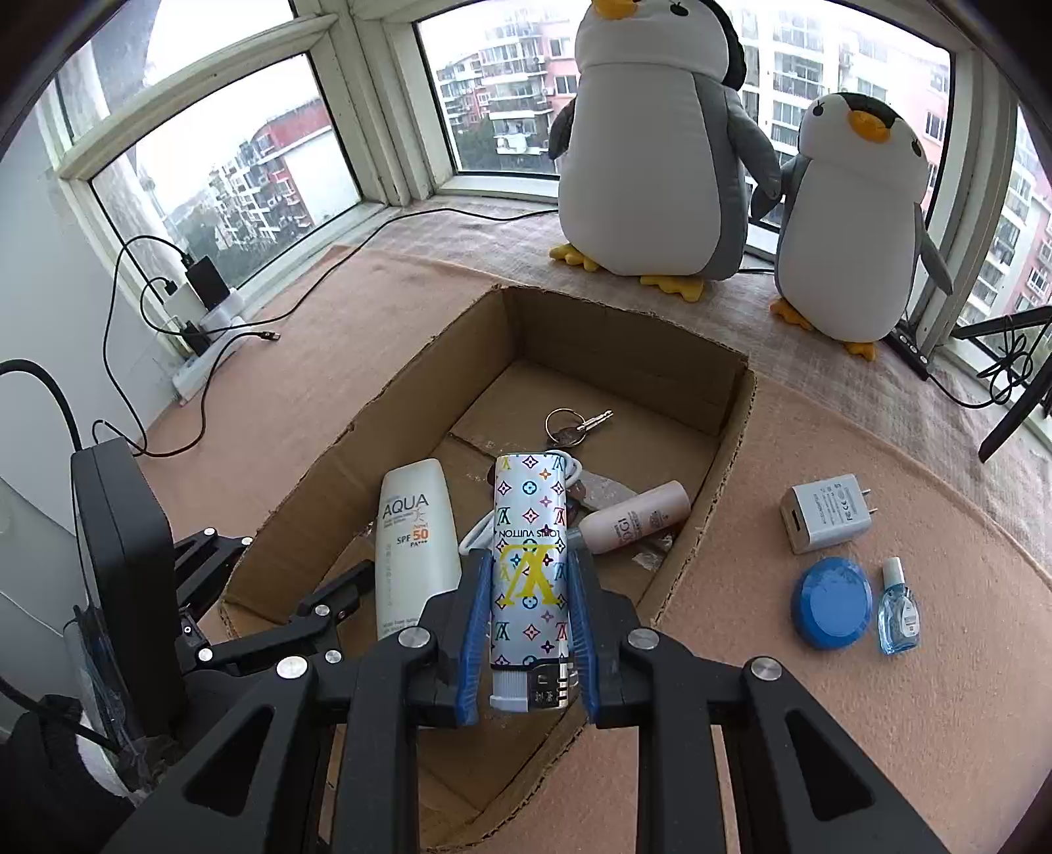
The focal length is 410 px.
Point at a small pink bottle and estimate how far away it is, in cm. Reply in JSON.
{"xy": [635, 523], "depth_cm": 18.3}
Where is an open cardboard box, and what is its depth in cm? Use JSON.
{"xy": [632, 342], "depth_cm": 21.9}
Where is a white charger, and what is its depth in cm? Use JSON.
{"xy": [826, 513], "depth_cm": 17.0}
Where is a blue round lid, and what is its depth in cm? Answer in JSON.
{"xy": [832, 602], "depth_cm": 15.3}
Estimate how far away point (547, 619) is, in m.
0.104
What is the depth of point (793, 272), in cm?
24.6
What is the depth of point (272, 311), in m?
0.422
